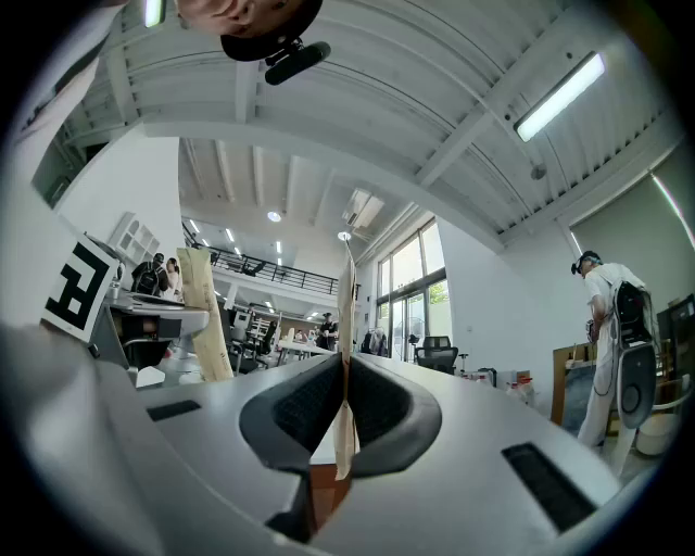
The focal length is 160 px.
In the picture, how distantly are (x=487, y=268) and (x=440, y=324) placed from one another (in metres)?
1.615

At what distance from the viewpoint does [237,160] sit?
14.565 ft

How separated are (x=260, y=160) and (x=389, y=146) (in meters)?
5.382

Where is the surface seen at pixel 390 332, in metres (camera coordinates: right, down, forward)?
(1.312, 1.818, 4.927)

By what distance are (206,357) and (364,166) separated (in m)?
1.646

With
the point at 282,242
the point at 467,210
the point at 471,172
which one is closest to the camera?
the point at 471,172

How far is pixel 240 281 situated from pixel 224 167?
4305 mm

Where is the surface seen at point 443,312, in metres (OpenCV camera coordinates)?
(2.129, 0.832, 3.343)

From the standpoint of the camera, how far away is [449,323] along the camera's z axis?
3.115 metres

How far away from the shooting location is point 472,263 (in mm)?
2598

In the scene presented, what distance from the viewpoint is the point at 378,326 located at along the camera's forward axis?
5.665 metres

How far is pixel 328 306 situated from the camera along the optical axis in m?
6.654

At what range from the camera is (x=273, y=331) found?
3.625m

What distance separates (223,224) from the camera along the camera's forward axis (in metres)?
5.831

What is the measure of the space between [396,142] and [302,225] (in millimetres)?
6407

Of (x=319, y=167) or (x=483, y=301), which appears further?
(x=319, y=167)

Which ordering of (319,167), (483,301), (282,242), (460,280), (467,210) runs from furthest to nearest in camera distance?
(282,242) → (319,167) → (460,280) → (483,301) → (467,210)

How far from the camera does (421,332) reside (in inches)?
148.23

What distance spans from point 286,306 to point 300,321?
3.883 ft

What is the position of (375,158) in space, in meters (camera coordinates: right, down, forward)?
(0.252, -1.117, 1.360)

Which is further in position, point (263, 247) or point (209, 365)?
point (263, 247)

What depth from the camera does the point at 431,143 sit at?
1.240 metres

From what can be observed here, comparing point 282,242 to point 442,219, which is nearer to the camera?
point 442,219
